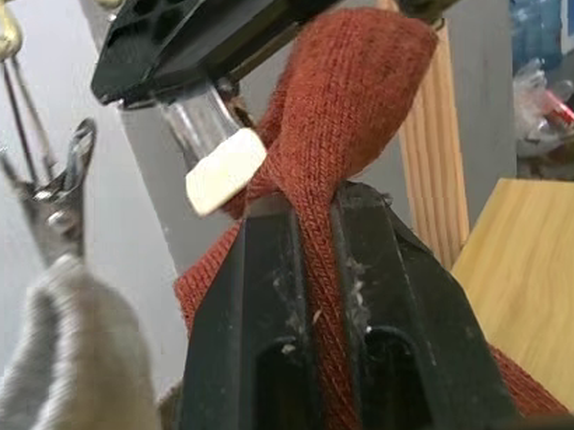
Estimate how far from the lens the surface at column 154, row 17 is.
Approx. 11.5 centimeters
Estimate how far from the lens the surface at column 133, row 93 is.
Approx. 11.9 centimeters
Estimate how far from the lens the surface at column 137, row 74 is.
Approx. 11.7 centimeters
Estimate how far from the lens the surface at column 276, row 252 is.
Approx. 8.0 centimeters
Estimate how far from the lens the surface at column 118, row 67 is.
Approx. 12.1 centimeters
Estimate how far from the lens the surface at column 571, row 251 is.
Approx. 41.5 centimeters
